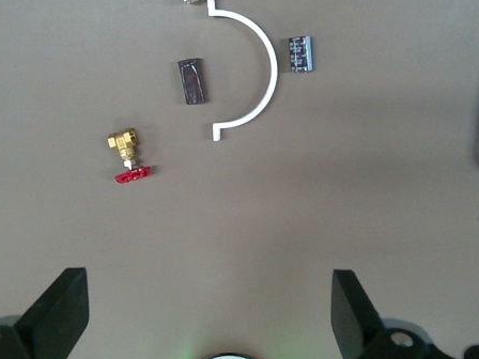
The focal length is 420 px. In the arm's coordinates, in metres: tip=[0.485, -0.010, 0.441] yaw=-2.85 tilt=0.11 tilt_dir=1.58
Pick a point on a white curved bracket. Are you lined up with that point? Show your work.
White curved bracket: pixel (214, 13)
Where the gripper would land: (237, 122)
Error right in the image ≈ -0.027 m
Error up in the image ≈ 0.149 m
Image right, in the arm's axes = (cos(yaw), sin(yaw)) = (cos(-2.85), sin(-2.85)) = (-0.958, -0.287)
Image up, in the arm's axes = (-sin(yaw), cos(yaw)) = (0.287, -0.958)
Move = error right × image right + error up × image up = -0.027 × (-0.958, -0.287) + 0.149 × (0.287, -0.958) = (0.069, -0.135) m
New position = tip + move = (0.485, -0.010) + (0.069, -0.135) = (0.554, -0.145) m
Length of the move = √(0.069² + (-0.135)²) = 0.152 m
Lined up (within 0.02 m)? 0.152 ≥ 0.02, so no
